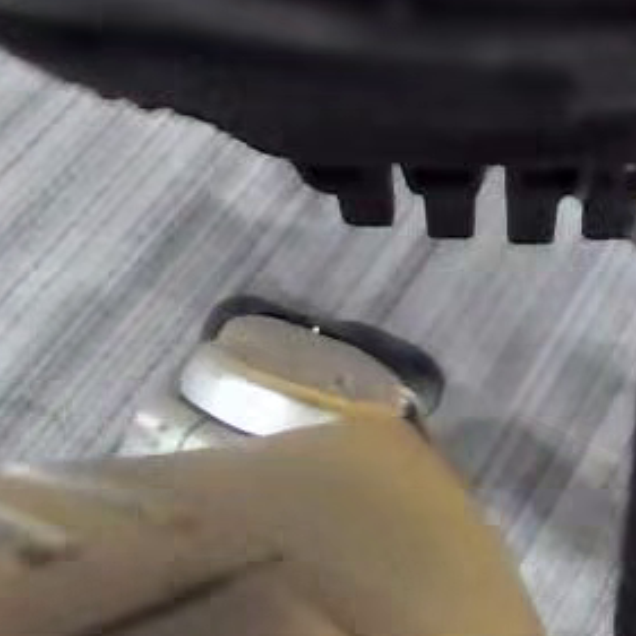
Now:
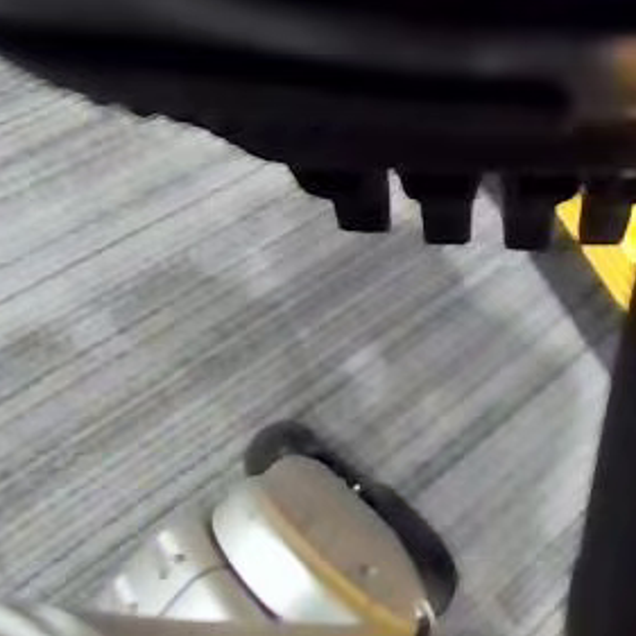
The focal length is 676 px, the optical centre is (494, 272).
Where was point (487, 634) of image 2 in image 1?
[484, 416]
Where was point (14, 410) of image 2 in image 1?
out of view
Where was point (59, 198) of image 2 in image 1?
out of view
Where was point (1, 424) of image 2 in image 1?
out of view
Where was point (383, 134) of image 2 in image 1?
on the gripper
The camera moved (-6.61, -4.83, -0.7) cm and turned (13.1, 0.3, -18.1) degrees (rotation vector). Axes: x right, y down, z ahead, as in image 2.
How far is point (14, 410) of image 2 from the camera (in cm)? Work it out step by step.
In image 1: out of view, so can't triangulate
Estimated depth ≈ 51.3 cm
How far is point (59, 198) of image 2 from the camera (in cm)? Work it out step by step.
In image 1: out of view, so can't triangulate
Estimated depth ≈ 54.8 cm
